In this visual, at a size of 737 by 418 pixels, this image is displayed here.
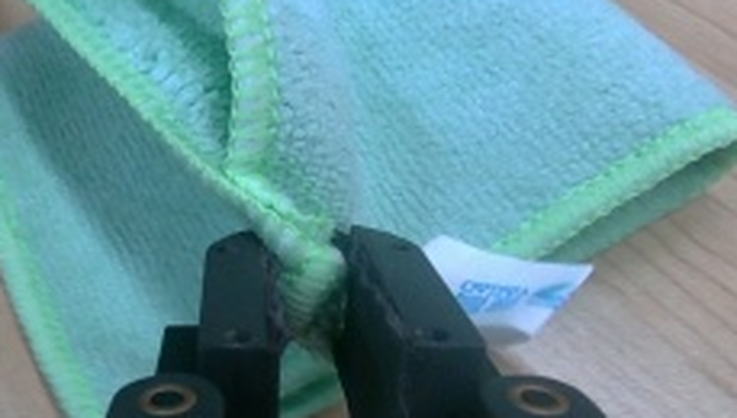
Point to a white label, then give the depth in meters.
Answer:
[506, 294], 0.101 meters

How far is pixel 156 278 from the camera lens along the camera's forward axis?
130 millimetres

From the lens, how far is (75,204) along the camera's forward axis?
5.88 inches

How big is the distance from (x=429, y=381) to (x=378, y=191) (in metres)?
0.053

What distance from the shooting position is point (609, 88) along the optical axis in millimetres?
133

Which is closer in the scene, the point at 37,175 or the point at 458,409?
the point at 458,409

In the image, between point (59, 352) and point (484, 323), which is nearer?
point (484, 323)

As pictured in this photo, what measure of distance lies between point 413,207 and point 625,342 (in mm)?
48

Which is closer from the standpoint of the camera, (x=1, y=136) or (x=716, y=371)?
(x=716, y=371)

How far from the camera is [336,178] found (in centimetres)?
10.7

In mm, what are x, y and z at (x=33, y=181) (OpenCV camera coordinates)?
(-78, -7, 154)

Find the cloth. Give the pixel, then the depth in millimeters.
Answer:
(400, 40), 140 millimeters

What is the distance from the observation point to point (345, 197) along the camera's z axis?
10.9cm

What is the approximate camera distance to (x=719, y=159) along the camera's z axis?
0.124 metres

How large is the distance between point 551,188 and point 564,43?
0.040 metres

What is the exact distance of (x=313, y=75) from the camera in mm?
112

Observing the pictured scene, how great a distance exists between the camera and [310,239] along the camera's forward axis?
9.5 centimetres

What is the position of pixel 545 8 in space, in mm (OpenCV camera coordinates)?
(33, -39, 146)

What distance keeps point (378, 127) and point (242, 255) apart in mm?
49
